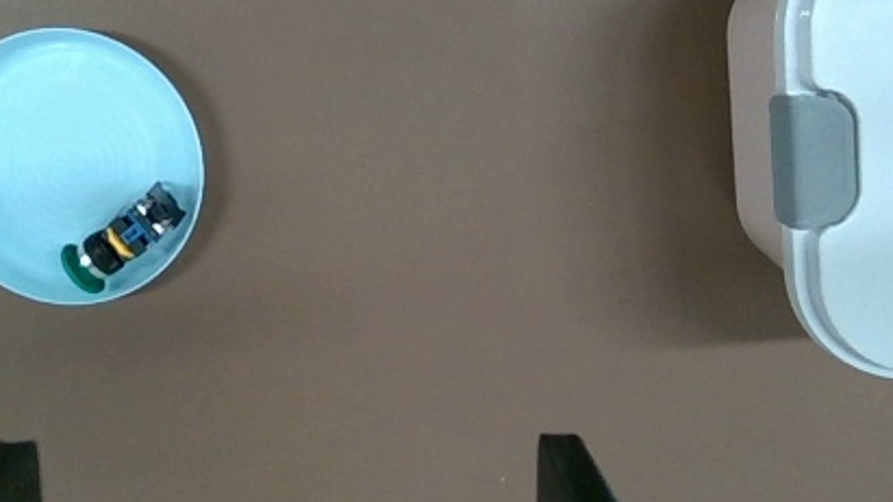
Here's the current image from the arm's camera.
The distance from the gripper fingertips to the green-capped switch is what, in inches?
15.4 in.
